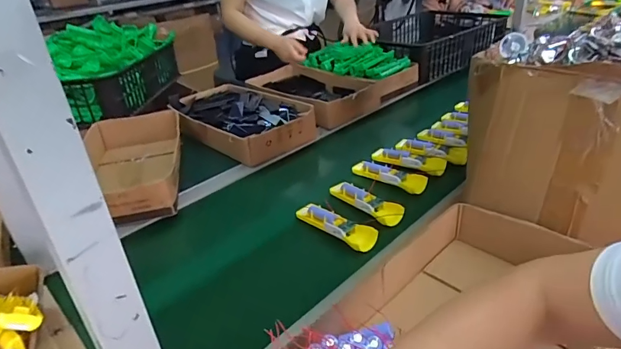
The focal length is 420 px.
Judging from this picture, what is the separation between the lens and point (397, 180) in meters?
0.824

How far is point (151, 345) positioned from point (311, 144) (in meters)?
0.725

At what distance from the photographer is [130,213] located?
2.542 ft

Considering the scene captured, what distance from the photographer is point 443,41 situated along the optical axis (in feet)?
4.081

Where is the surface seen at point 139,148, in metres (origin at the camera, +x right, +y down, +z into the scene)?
(-0.448, -0.067, 1.094)

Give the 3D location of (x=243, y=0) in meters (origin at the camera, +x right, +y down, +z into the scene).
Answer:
(-0.207, -0.541, 1.305)

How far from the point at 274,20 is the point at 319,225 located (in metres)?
0.842

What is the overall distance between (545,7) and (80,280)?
1.960 meters

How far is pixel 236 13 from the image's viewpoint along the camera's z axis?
4.281 ft

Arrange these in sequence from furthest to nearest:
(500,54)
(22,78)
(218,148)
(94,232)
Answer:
(218,148) → (500,54) → (94,232) → (22,78)

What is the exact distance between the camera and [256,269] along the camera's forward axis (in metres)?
0.765

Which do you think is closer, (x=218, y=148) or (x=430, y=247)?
(x=430, y=247)

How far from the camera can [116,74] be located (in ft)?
3.697

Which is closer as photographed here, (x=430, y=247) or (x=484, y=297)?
(x=484, y=297)

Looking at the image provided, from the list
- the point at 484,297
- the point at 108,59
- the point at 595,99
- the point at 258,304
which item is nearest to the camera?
the point at 484,297

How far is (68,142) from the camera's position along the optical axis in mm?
269

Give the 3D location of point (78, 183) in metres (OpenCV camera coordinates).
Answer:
(-0.155, 0.006, 0.281)

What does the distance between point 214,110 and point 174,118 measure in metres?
0.103

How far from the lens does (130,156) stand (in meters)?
1.096

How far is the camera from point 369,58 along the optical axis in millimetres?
1225

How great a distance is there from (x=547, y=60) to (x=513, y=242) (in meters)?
0.263

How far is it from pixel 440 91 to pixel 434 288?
805 millimetres

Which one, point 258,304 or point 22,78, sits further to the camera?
point 258,304
